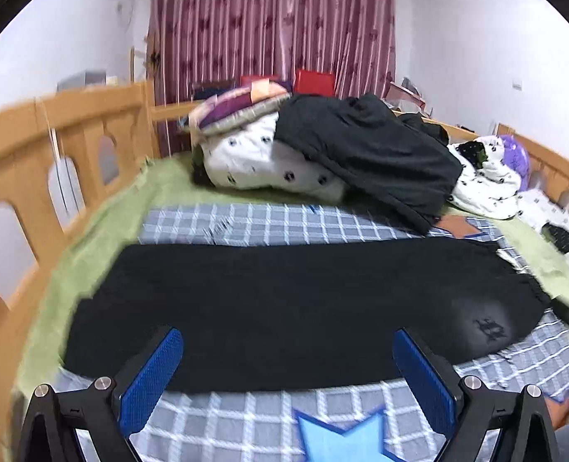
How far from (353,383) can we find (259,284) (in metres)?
0.221

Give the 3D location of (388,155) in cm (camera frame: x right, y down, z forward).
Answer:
(26.0, -19.5, 58.9)

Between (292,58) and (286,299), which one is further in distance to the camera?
(292,58)

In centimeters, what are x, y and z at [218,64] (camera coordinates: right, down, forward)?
(-60.0, -154.6, 192.4)

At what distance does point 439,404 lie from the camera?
5.7 centimetres

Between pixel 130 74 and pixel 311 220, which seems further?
pixel 130 74

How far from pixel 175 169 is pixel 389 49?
98.53 inches

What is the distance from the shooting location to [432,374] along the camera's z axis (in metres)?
0.068

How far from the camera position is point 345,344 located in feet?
1.016

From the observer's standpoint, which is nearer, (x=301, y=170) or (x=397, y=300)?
(x=397, y=300)

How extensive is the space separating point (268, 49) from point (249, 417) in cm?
254.2

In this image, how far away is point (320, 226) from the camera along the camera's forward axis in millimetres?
589

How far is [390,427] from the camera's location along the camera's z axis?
0.694ft

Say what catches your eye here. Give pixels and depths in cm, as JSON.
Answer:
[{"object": "pants", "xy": [293, 300], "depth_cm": 38.7}, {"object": "blue star", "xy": [342, 461], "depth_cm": 18.0}]

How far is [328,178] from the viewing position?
0.684 m

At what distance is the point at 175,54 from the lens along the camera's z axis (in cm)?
179.7

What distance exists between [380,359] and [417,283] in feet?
0.635

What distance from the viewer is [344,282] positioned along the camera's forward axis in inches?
16.79
